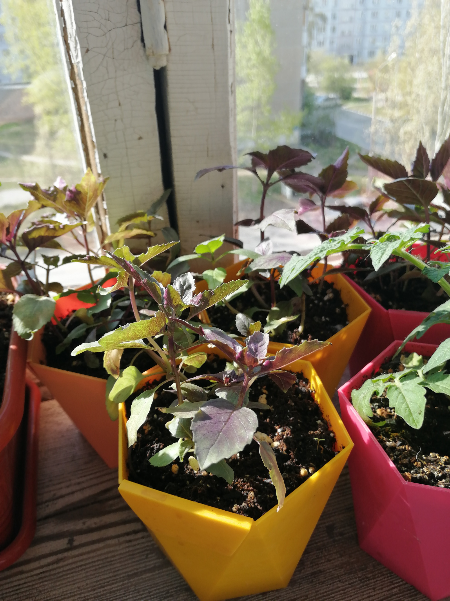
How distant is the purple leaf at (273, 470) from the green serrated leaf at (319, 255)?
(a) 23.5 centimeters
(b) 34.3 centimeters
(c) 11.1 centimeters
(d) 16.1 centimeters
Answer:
(c) 11.1 centimeters
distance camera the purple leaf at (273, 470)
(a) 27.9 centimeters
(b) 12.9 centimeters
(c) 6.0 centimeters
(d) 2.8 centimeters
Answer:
(a) 27.9 centimeters
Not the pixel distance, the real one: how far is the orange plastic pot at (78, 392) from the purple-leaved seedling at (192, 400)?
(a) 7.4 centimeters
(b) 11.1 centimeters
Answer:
(b) 11.1 centimeters
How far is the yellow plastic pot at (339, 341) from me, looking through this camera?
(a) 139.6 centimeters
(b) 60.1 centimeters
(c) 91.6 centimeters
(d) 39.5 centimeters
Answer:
(d) 39.5 centimeters
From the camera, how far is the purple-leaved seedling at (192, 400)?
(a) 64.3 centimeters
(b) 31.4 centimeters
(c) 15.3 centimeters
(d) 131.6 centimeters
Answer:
(b) 31.4 centimeters
